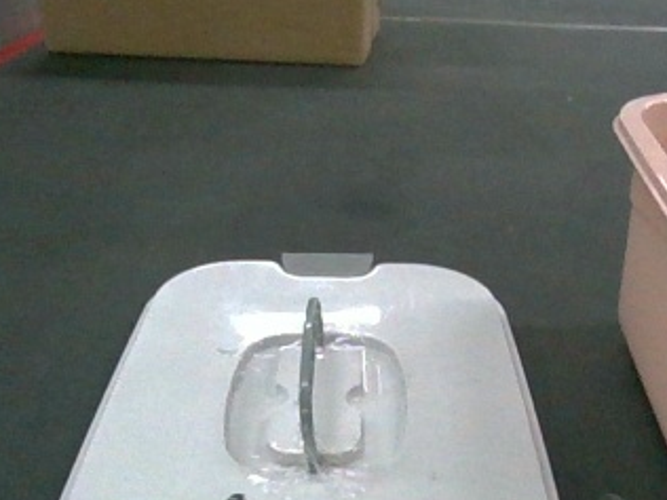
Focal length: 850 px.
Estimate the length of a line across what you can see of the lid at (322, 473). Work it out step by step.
Physical size ≈ 23.3 cm
Edge pixels: (70, 473), (549, 473)
Apparent size = 549 − 70 = 479 px
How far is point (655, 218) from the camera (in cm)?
42.8
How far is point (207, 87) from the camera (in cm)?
106.8
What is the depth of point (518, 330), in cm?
55.7
